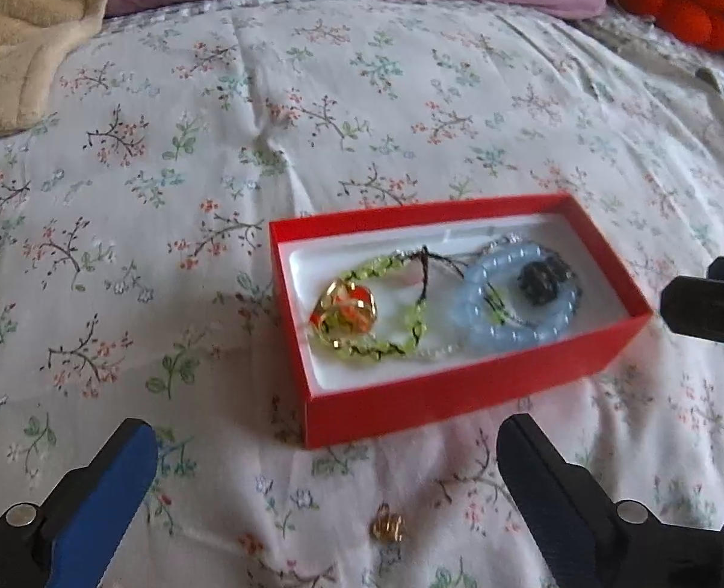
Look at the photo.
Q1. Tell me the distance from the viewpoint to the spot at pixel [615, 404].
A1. Approximately 21.9 centimetres.

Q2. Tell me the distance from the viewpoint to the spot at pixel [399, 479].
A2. Approximately 19.0 centimetres.

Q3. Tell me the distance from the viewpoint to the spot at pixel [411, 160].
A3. Approximately 32.2 centimetres.

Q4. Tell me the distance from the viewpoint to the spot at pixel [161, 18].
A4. Approximately 39.5 centimetres.

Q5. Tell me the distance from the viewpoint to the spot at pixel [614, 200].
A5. Approximately 32.3 centimetres.

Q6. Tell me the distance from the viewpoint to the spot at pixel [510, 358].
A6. Approximately 17.1 centimetres.

